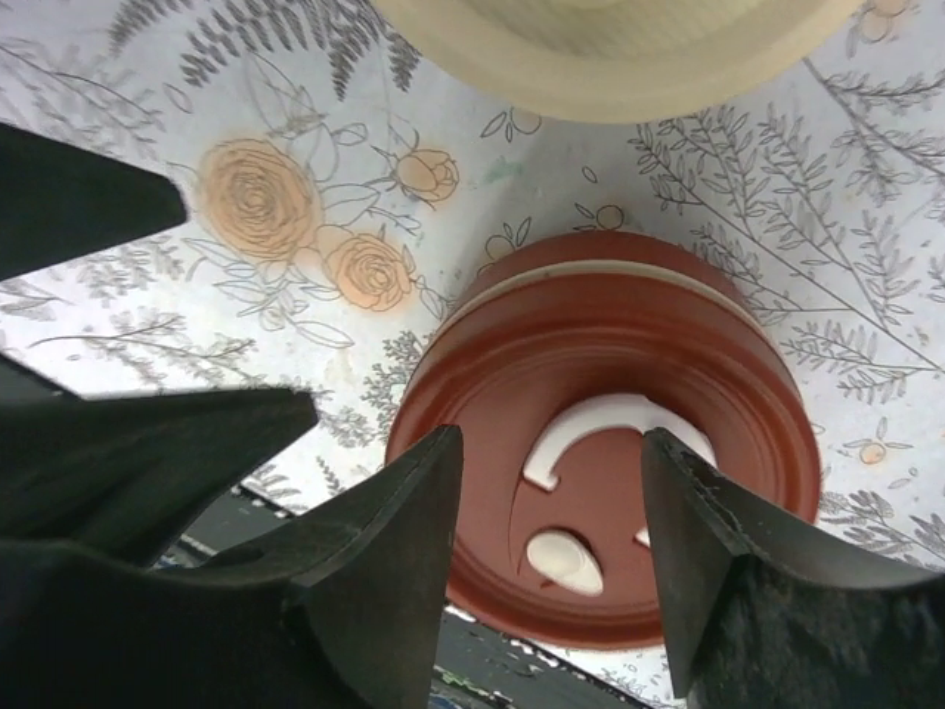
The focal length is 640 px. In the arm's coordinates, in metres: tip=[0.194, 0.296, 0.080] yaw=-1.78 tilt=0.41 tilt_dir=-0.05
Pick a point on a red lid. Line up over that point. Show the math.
Red lid: at (597, 316)
Going straight down, the gripper lands at: (552, 423)
Gap right in the picture ~ 0.010 m
Gap up in the picture ~ 0.027 m
Picture right, in the arm's axes = (cos(yaw), sin(yaw)) = (cos(-1.78), sin(-1.78)) = (-0.208, -0.978)
Picture up, in the arm's axes = (-sin(yaw), cos(yaw)) = (0.978, -0.208)
Move = gap right * picture right + gap up * picture up = 0.010 * (-0.208, -0.978) + 0.027 * (0.978, -0.208) = (0.024, -0.015) m
New position = tip + move = (0.194, 0.296) + (0.024, -0.015) = (0.218, 0.281) m
Length of the move = sqrt(0.024**2 + (-0.015)**2) = 0.028 m
Lined up already (within 0.02 m)? 0.028 >= 0.02, so no
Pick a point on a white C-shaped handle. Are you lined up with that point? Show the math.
White C-shaped handle: at (606, 412)
Going straight down, the gripper lands at: (552, 423)
Gap right in the picture ~ 0.013 m
Gap up in the picture ~ 0.004 m
Picture right, in the arm's axes = (cos(yaw), sin(yaw)) = (cos(-1.78), sin(-1.78)) = (-0.208, -0.978)
Picture up, in the arm's axes = (-sin(yaw), cos(yaw)) = (0.978, -0.208)
Move = gap right * picture right + gap up * picture up = 0.013 * (-0.208, -0.978) + 0.004 * (0.978, -0.208) = (0.001, -0.014) m
New position = tip + move = (0.194, 0.296) + (0.001, -0.014) = (0.195, 0.282) m
Length of the move = sqrt(0.001**2 + (-0.014)**2) = 0.014 m
Lined up (within 0.02 m)? 0.014 < 0.02, so yes
